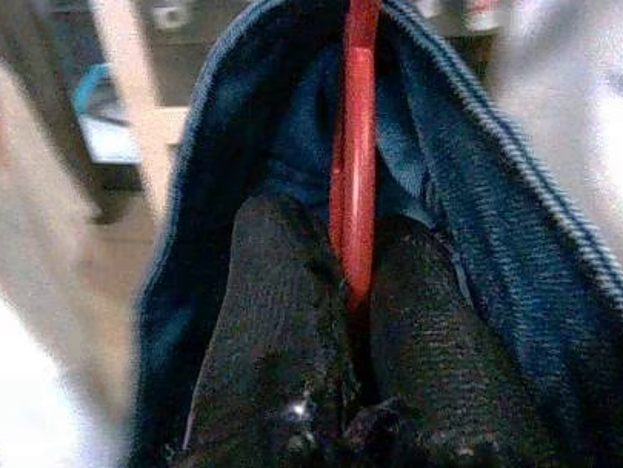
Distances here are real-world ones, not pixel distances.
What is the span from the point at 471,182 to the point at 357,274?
21 mm

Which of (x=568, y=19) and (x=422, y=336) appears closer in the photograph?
(x=422, y=336)

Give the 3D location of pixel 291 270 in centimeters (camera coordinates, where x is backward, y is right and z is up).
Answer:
(-7.5, -0.2, -0.4)

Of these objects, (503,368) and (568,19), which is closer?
(503,368)

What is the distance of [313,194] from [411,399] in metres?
0.065

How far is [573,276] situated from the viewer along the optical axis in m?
0.079

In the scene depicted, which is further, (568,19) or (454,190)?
(568,19)

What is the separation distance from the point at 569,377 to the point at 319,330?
0.115ft

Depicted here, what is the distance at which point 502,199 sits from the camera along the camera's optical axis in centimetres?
8.4

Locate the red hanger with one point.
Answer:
(365, 106)

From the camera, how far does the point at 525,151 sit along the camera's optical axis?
0.080 meters

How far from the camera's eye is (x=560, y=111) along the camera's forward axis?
315mm

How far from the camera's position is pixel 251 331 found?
0.066 meters

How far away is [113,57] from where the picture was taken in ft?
2.863

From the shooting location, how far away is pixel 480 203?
87 millimetres

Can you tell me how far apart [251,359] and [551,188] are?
0.043m

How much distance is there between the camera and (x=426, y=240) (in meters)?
0.089

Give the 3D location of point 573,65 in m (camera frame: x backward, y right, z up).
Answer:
(-0.301, 0.127, 0.082)
